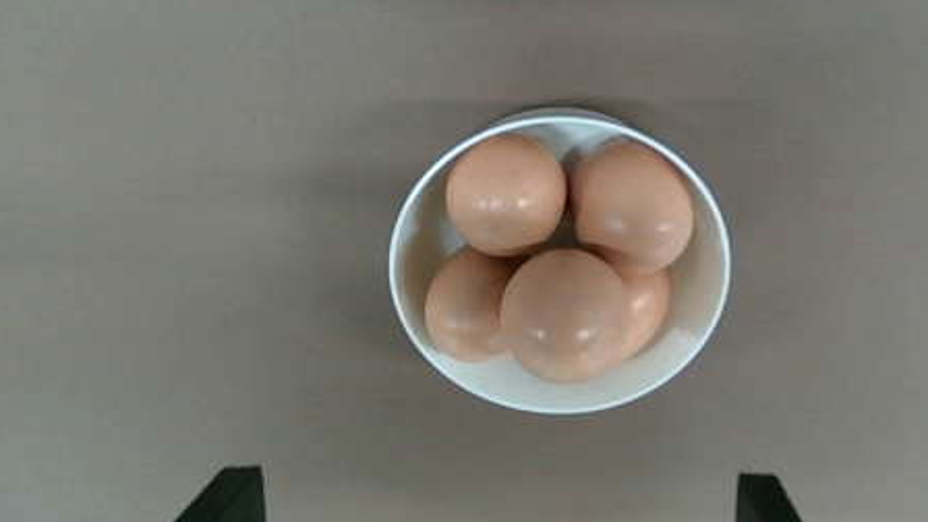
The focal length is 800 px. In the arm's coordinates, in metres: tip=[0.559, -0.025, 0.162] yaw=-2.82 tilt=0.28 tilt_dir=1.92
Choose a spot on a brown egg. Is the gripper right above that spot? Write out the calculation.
Brown egg: at (506, 185)
Going straight down, the gripper lands at: (519, 259)
Gap right in the picture ≈ -0.003 m
Gap up in the picture ≈ 0.022 m
Picture right, in the arm's axes = (cos(yaw), sin(yaw)) = (cos(-2.82), sin(-2.82)) = (-0.949, -0.316)
Picture up, in the arm's axes = (-sin(yaw), cos(yaw)) = (0.316, -0.949)
Move = gap right · picture right + gap up · picture up = -0.003 · (-0.949, -0.316) + 0.022 · (0.316, -0.949) = (0.010, -0.020) m
New position = tip + move = (0.559, -0.025) + (0.010, -0.020) = (0.569, -0.045) m
Length of the move = √(0.010² + (-0.020)²) = 0.022 m
Lined up (within 0.02 m)? 0.022 ≥ 0.02, so no
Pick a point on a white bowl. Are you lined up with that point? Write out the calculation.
White bowl: at (423, 237)
Going straight down, the gripper lands at: (519, 259)
Gap right in the picture ≈ -0.035 m
Gap up in the picture ≈ -0.006 m, ignoring height (the point only appears above the landing spot because of the viewpoint)
Picture right, in the arm's axes = (cos(yaw), sin(yaw)) = (cos(-2.82), sin(-2.82)) = (-0.949, -0.316)
Picture up, in the arm's axes = (-sin(yaw), cos(yaw)) = (0.316, -0.949)
Move = gap right · picture right + gap up · picture up = -0.035 · (-0.949, -0.316) + (-0.006) · (0.316, -0.949) = (0.031, 0.017) m
New position = tip + move = (0.559, -0.025) + (0.031, 0.017) = (0.590, -0.008) m
Length of the move = √(0.031² + 0.017²) = 0.035 m
Lined up (within 0.02 m)? 0.035 ≥ 0.02, so no
